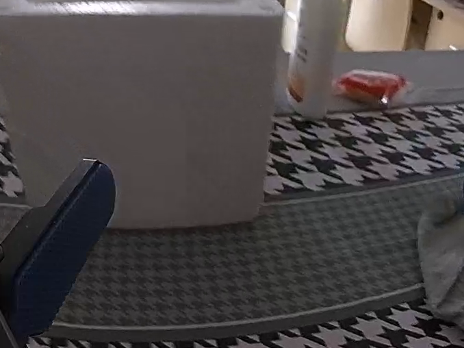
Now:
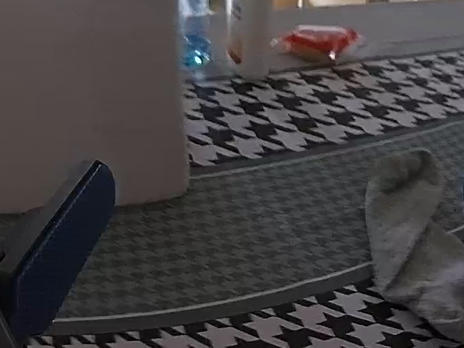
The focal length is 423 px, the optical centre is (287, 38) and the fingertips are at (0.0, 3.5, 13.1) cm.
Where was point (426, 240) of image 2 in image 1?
out of view
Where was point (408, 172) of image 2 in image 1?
[455, 209]
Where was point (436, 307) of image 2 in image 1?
out of view
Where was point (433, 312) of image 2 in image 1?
out of view
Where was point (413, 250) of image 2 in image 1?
[460, 275]
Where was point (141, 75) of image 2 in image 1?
[237, 112]
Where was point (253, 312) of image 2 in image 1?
[321, 324]
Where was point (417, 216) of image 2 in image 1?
[463, 246]
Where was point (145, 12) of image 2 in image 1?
[250, 56]
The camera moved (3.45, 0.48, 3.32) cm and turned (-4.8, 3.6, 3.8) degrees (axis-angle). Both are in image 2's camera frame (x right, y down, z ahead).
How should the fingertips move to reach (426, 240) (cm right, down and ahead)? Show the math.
Match in image 1: out of view, so can't triangulate
Depth ≈ 23.1 cm
Right of the camera ≈ 8.6 cm
Down from the camera ≈ 12.5 cm
Offset = (right, down, depth) - fingertips = (8.6, 12.5, 23.1) - (0.0, 3.5, 13.1) = (8.6, 9.0, 10.0) cm
Would closing now pinch that exact spot? no
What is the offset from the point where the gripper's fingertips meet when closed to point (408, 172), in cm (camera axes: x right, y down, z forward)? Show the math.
Match in image 1: (455, 209)
Lens distortion: too large to triangulate
Depth ≈ 27.0 cm
Right of the camera ≈ 8.2 cm
Down from the camera ≈ 9.1 cm
Offset = (right, down, depth) - fingertips = (8.2, 9.1, 27.0) - (0.0, 3.5, 13.1) = (8.2, 5.6, 13.9) cm
Would closing now pinch that exact spot? no
